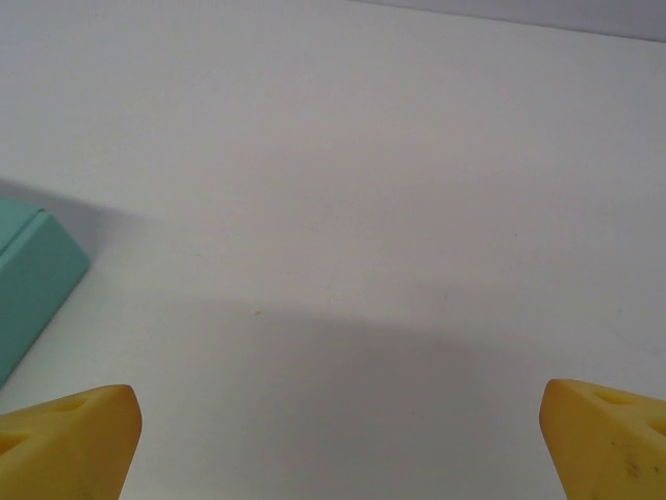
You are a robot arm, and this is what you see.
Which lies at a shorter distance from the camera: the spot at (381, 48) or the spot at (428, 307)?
the spot at (428, 307)
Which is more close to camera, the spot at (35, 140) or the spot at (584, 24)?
the spot at (35, 140)
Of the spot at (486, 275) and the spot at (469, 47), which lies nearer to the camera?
the spot at (486, 275)
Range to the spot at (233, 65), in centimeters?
31.2 centimetres
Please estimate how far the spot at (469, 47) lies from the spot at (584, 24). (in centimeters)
12.0 centimetres
